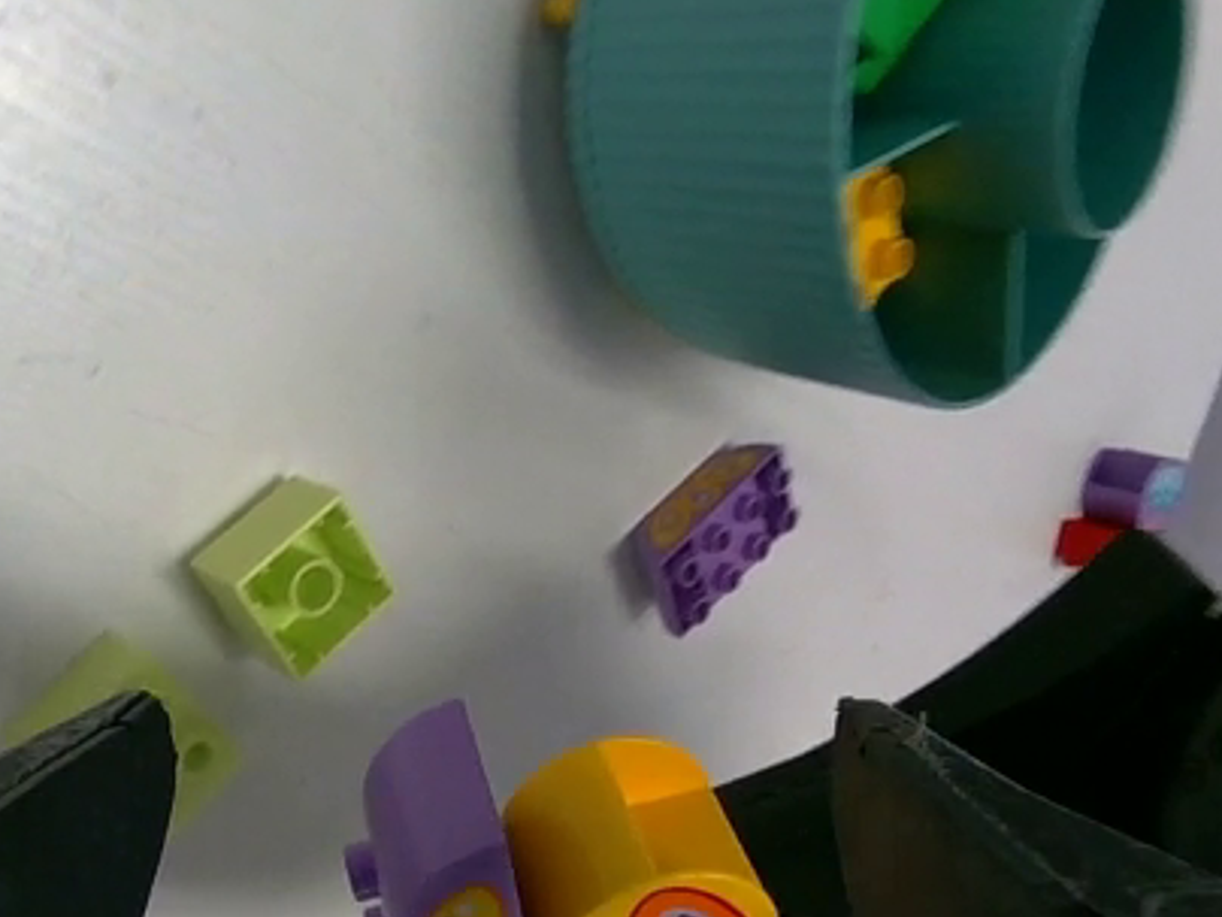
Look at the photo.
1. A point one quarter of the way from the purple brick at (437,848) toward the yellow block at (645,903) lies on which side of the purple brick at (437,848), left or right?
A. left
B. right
B.
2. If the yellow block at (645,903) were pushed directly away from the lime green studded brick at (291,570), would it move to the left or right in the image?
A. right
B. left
A.
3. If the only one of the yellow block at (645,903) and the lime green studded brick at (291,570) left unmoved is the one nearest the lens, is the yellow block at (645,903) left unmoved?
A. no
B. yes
B.
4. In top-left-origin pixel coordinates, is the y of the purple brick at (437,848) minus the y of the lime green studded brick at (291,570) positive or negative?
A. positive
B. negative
A.
